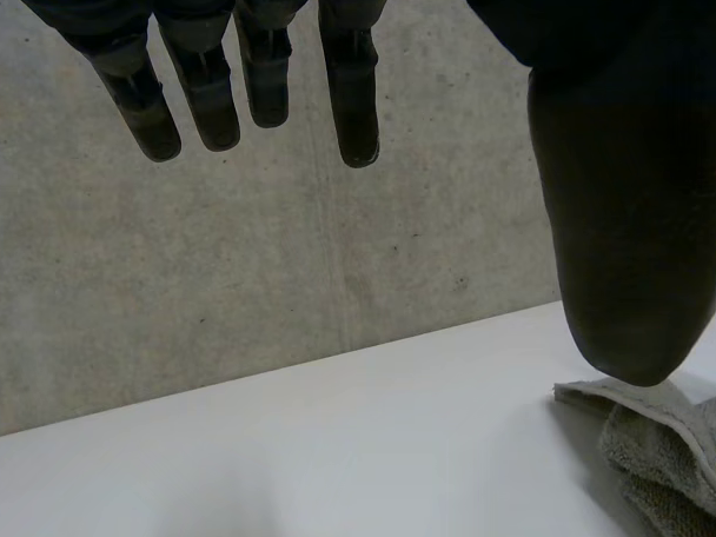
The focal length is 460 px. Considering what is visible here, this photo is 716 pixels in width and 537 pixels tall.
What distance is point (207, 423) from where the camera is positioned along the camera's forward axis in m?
0.573

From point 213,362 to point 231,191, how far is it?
0.819ft

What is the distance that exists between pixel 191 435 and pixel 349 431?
0.640 feet

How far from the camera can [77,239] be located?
1.952 feet

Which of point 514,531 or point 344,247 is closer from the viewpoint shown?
point 514,531

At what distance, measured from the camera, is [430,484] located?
40.9cm

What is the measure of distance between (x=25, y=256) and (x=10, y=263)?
1.9 centimetres

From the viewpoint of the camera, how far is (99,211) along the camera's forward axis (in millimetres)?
597

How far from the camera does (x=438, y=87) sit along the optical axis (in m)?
0.705

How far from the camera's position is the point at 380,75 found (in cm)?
67.5

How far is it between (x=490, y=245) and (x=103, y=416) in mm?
642

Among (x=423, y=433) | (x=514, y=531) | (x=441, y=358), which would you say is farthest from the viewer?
(x=441, y=358)

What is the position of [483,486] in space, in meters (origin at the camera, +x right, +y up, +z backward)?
(0.109, -0.190, -0.396)

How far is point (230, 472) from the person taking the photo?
0.468 metres

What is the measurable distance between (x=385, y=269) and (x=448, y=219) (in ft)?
0.430

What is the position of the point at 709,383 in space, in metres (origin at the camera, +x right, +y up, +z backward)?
(0.390, -0.127, -0.506)

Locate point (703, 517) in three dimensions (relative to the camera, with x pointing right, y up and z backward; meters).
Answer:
(0.225, -0.163, -0.297)

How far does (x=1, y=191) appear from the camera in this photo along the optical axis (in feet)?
1.842

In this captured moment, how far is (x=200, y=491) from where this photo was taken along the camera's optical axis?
0.445m

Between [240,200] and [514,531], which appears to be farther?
[240,200]

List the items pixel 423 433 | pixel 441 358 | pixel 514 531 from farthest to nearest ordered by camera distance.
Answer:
pixel 441 358, pixel 423 433, pixel 514 531

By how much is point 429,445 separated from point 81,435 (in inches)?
17.39

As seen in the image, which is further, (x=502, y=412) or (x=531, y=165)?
(x=531, y=165)
